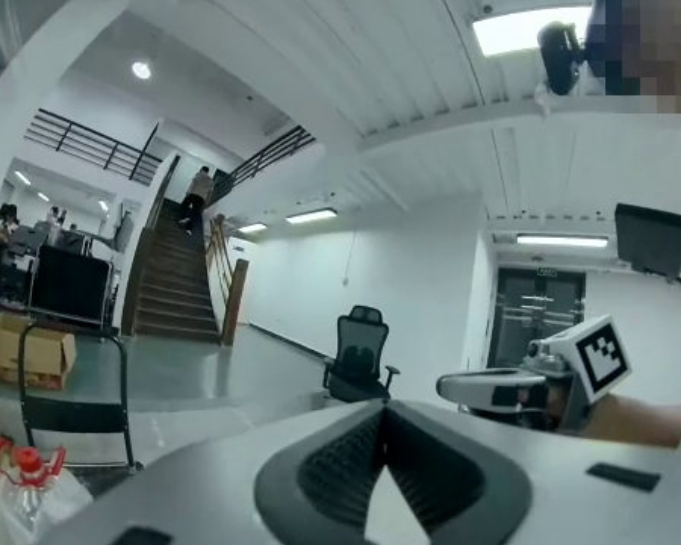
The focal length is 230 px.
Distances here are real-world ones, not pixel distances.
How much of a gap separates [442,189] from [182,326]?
4.022 m

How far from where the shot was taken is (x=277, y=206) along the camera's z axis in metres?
4.610

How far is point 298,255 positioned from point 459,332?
340.9cm

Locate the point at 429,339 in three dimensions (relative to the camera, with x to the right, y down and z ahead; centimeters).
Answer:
(102.9, 79.9, 248.4)

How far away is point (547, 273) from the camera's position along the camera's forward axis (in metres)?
3.230

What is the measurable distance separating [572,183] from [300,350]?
457.4cm

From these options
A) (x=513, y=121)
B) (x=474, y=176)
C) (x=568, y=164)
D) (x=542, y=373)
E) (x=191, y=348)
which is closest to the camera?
(x=542, y=373)

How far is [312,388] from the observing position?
7.354 ft

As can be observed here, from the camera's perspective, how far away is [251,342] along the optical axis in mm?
3738

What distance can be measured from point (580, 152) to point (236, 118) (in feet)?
25.993

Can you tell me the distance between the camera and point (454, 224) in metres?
2.628

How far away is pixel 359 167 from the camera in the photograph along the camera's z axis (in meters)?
2.409

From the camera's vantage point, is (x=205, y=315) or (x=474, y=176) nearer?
(x=474, y=176)

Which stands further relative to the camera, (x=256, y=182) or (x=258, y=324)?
(x=258, y=324)

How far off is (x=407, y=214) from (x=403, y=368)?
2129 mm

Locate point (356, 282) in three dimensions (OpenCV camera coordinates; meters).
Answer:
(0.237, 0.149, 3.490)

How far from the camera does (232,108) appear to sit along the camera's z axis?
19.048 ft

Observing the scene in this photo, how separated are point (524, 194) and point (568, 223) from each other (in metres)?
0.943

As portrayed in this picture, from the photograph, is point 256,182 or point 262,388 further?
point 256,182

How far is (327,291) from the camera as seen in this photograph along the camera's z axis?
12.729 ft

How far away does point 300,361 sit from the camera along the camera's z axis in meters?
3.259

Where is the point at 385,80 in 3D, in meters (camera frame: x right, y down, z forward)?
(0.285, -1.512, 1.502)

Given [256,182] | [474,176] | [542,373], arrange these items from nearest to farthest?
1. [542,373]
2. [474,176]
3. [256,182]
